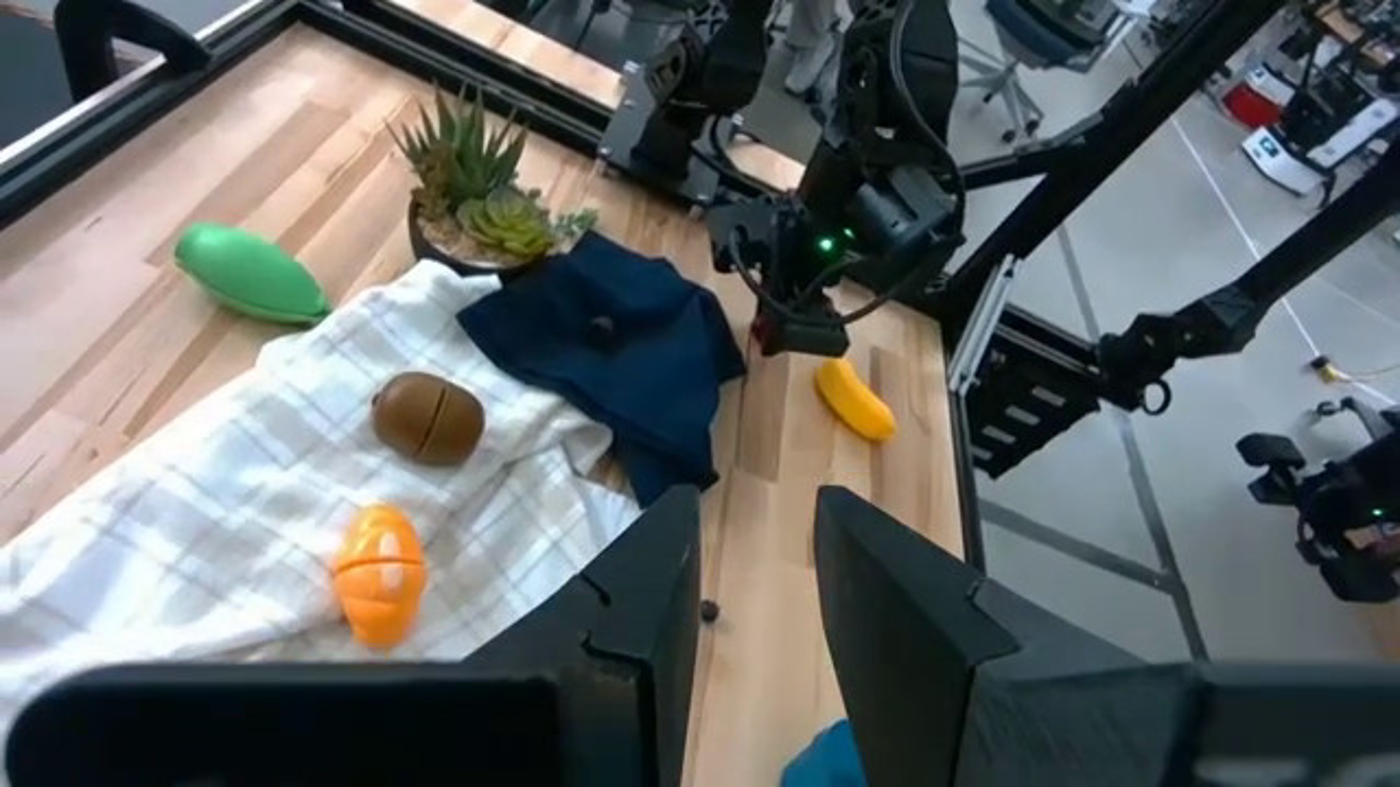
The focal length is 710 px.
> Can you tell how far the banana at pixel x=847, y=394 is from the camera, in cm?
63.9 centimeters
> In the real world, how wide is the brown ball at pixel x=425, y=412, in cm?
6.5 centimeters
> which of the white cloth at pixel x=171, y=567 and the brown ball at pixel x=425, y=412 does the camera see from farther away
The brown ball
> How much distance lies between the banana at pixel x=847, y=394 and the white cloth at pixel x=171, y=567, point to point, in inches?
19.6 inches
